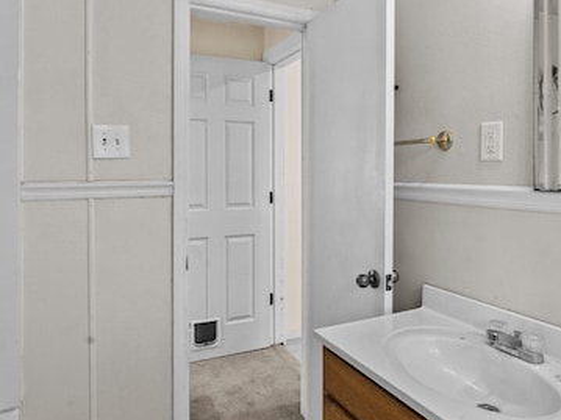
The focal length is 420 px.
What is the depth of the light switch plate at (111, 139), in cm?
157.6
